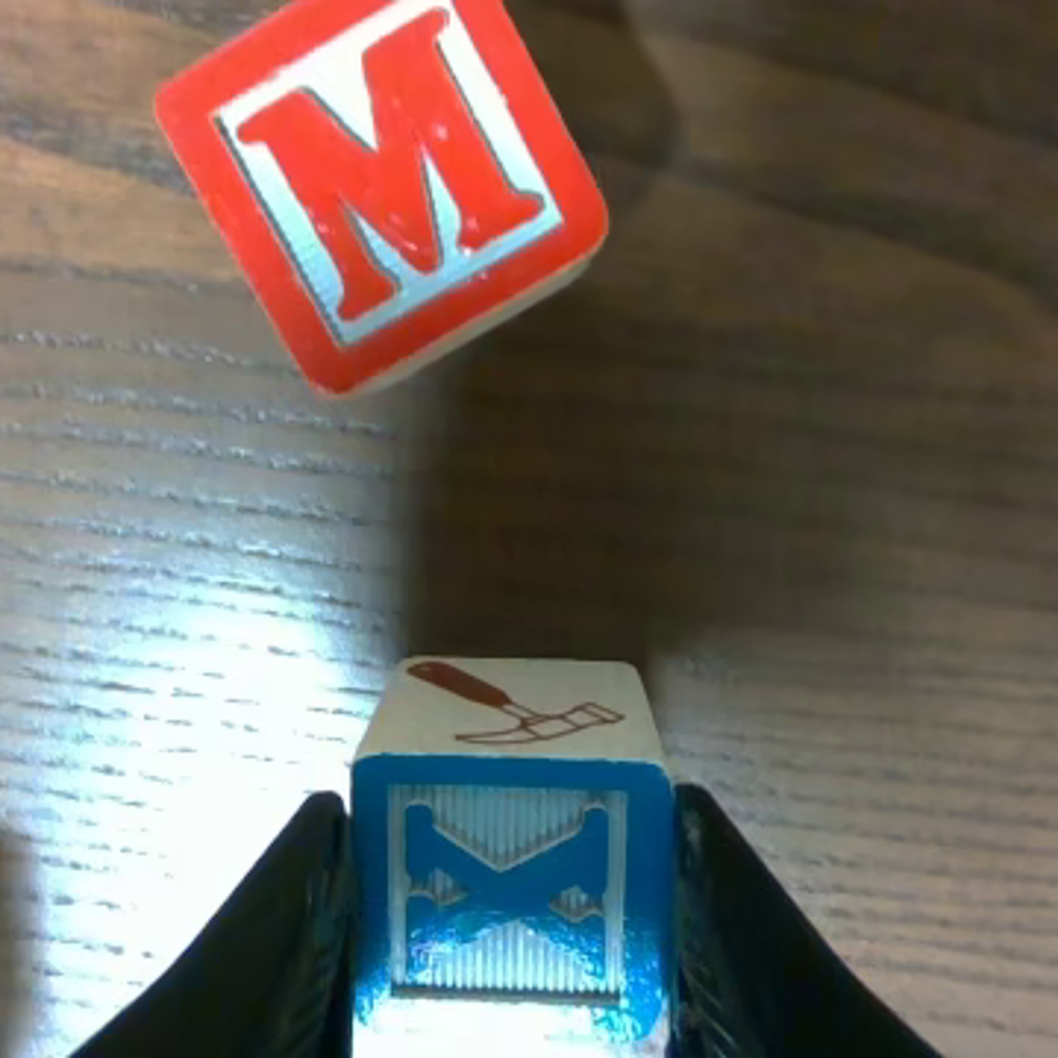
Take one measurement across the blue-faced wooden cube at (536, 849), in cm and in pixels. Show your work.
True span: about 2.8 cm
Endpoints: (357, 849), (671, 849)
Apparent span = 671 - 357 = 314 px
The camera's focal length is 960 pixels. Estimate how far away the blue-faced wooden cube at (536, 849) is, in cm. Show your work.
Distance from the camera = focal length * true span / apparent span = 960 * 2.8 / 314 = 8.6 cm
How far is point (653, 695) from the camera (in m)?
0.119
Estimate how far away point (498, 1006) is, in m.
0.084
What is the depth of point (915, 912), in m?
0.123
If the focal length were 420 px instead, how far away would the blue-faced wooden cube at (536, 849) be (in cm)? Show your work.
Distance from the camera = focal length * true span / apparent span = 420 * 2.8 / 314 = 3.7 cm
